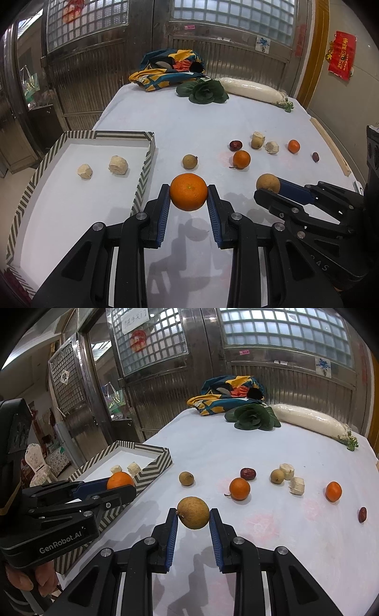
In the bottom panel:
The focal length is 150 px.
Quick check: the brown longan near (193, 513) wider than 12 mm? yes
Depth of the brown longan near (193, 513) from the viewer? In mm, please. 109 mm
